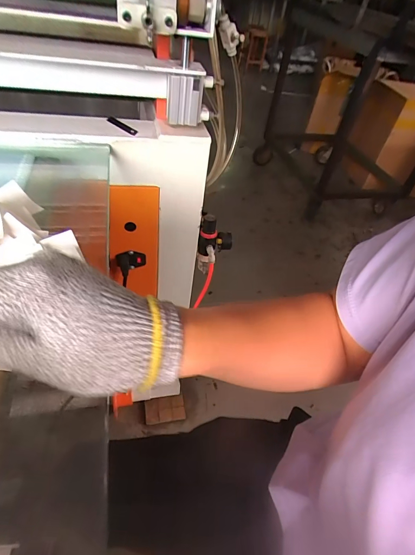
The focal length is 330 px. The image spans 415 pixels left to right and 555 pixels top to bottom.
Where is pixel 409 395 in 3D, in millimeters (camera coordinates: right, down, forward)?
(119, 70, 195)

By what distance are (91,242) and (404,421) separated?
0.56 m

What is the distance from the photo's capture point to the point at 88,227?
586mm

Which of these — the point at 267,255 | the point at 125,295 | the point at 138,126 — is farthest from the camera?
the point at 267,255

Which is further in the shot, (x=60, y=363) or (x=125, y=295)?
(x=125, y=295)

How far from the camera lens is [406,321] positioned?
0.23m

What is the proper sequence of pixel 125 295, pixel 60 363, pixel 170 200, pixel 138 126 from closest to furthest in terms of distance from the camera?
pixel 60 363
pixel 125 295
pixel 138 126
pixel 170 200

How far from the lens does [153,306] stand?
20.0cm

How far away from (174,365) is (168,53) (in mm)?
463

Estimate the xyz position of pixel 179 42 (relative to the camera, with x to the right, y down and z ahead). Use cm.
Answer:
(-3.7, -30.7, 44.2)

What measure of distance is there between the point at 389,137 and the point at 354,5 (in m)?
0.85

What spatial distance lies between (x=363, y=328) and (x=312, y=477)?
160mm

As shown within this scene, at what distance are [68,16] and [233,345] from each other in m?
0.36

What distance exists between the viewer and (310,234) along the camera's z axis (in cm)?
202.6

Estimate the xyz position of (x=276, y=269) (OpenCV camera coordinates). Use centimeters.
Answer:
(35.3, -3.8, 170.3)

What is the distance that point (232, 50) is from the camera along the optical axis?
1.813 feet

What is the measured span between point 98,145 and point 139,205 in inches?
4.96

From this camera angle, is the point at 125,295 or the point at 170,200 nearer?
the point at 125,295

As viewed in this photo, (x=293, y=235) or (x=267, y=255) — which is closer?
(x=267, y=255)

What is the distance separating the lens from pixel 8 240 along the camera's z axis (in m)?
0.29

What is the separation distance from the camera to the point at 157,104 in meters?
0.54

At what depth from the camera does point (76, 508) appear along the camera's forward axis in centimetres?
19.0

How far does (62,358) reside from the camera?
16.9 cm
